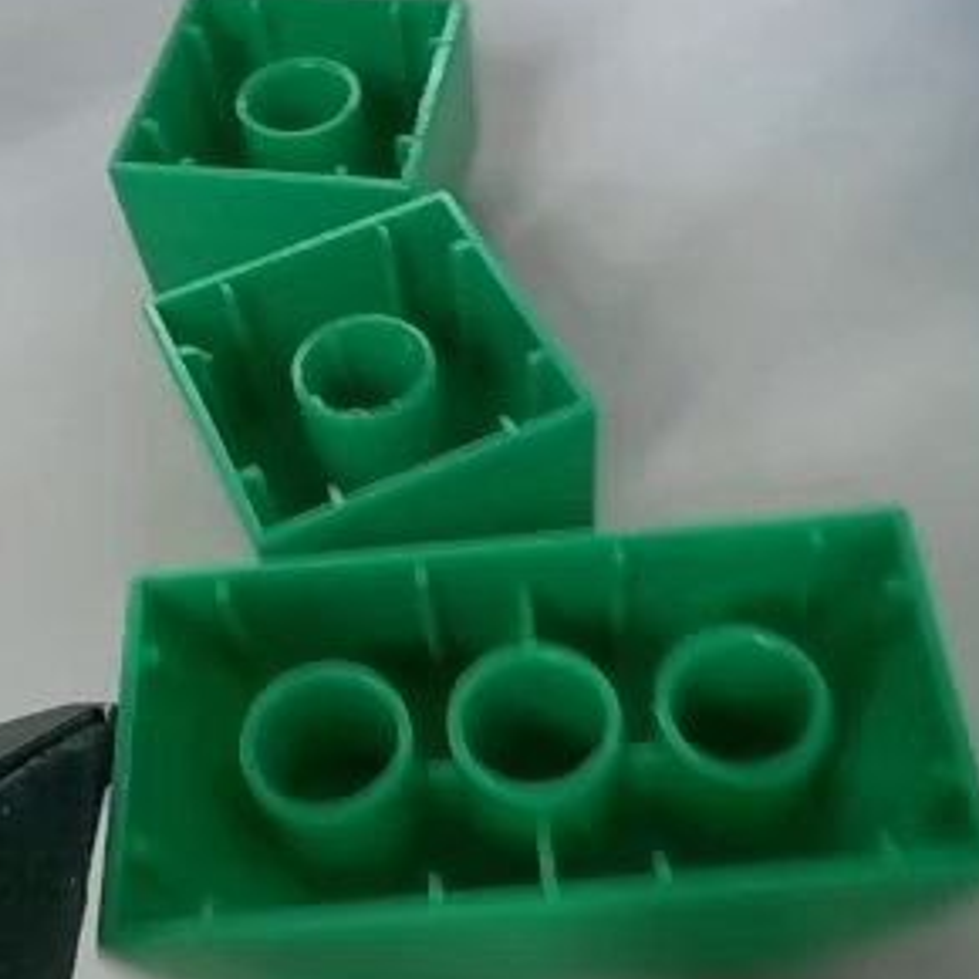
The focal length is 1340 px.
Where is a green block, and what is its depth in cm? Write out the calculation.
Position in the image: (302, 109)
Edge pixels: (113, 162), (466, 38)
Size in the image = √((466 − 113)² + (162 − 38)²) = 374 px
Real size ≈ 4.1 cm
Depth = focal length × real size ÷ size in the image = 1340 × 4.1 ÷ 374 = 14.7 cm
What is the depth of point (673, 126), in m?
0.175
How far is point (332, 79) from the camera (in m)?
0.149
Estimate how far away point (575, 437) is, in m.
0.117
